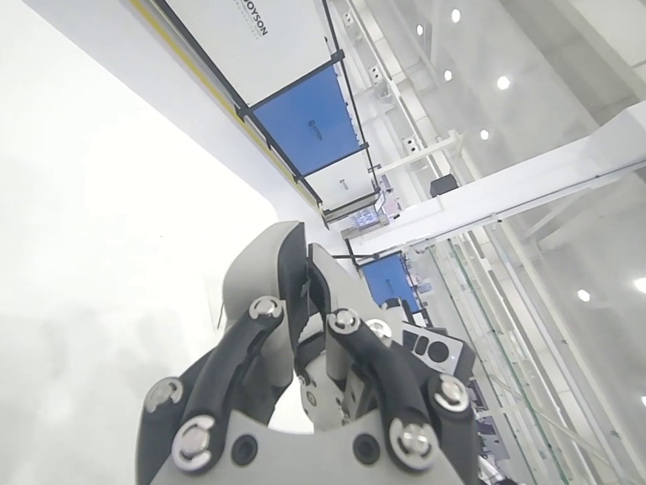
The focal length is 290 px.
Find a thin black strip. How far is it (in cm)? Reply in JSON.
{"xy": [338, 55], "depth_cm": 202.5}
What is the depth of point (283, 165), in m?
3.041
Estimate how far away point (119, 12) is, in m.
1.261
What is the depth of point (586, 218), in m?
3.187
